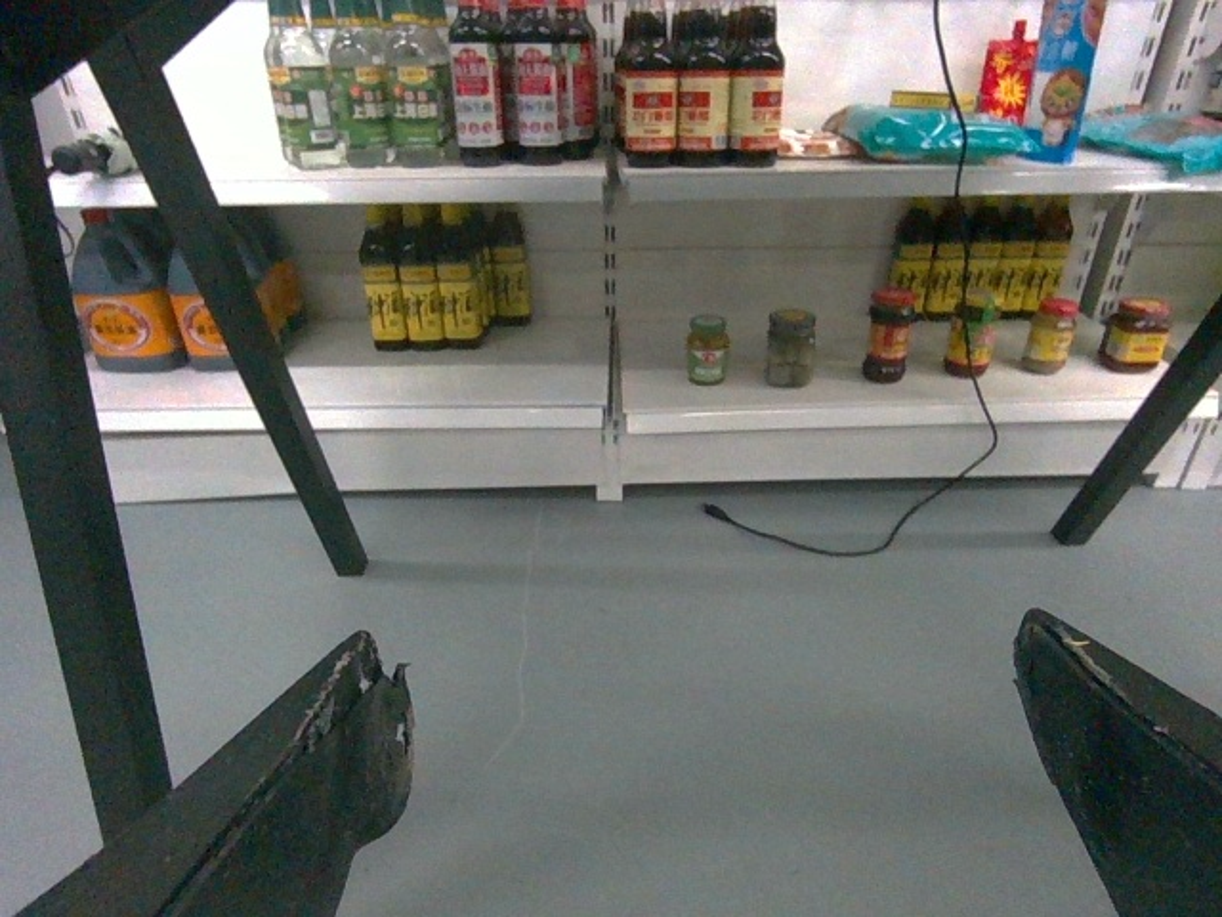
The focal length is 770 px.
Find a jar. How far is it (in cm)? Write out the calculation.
Location: (1138, 329)
Edges: (1125, 370), (1146, 299)
Apparent size = sqrt((1146 - 1125)^2 + (370 - 299)^2) = 74 px
Physical size ≈ 11.4 cm
Distance from the camera = focal length * physical size / apparent size = 770 * 11.4 / 74 = 118.6 cm
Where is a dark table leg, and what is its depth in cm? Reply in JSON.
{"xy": [44, 383], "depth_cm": 40.6}
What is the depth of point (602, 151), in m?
1.186
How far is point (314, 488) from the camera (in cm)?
94.7
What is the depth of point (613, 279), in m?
1.450
